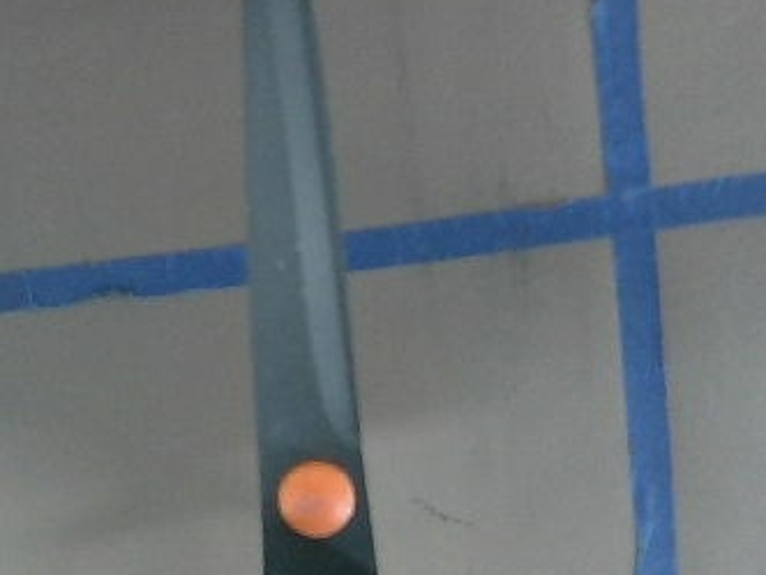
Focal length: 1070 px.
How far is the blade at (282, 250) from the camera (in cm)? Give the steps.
Actual size ≈ 1.2 cm
Endpoints: (250, 254), (340, 244)
Size in the image = √((340 - 250)² + (254 - 244)²) = 91 px
Distance = focal length × actual size / size in the image = 1070 × 1.2 / 91 = 14.1 cm
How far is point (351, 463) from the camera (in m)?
0.143
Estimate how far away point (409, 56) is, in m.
0.258
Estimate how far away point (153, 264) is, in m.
0.270
